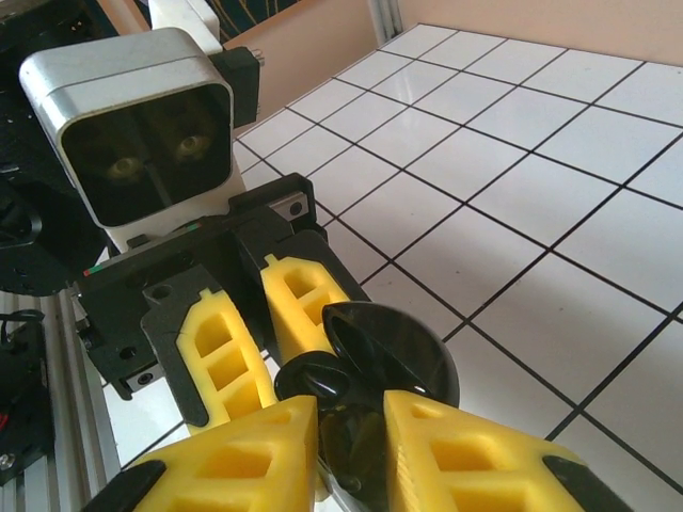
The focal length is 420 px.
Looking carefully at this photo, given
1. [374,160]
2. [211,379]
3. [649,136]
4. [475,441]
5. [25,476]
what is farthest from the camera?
[374,160]

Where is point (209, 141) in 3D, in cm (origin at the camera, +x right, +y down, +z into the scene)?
(-3.6, -3.2, 11.4)

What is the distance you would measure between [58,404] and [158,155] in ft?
1.413

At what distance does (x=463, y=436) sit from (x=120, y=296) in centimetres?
11.5

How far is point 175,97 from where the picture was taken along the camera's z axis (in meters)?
0.096

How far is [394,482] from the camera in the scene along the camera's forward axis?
0.077 m

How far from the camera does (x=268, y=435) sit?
0.233 ft

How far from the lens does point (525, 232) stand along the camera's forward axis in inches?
15.18

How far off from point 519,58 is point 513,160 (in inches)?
8.92

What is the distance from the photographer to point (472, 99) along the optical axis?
553 mm

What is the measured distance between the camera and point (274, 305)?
0.136 metres

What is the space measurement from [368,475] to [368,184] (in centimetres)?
44.0

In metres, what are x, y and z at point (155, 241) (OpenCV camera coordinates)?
(-0.065, -0.007, 0.147)

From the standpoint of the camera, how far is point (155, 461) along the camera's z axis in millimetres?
64

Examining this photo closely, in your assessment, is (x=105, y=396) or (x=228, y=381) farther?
(x=105, y=396)

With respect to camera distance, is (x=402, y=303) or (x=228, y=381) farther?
(x=402, y=303)

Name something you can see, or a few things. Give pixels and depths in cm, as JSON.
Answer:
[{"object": "lid", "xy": [395, 357], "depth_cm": 9.7}, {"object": "black earbud", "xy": [368, 453], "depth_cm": 8.4}]

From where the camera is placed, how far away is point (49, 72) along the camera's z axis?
3.51 inches
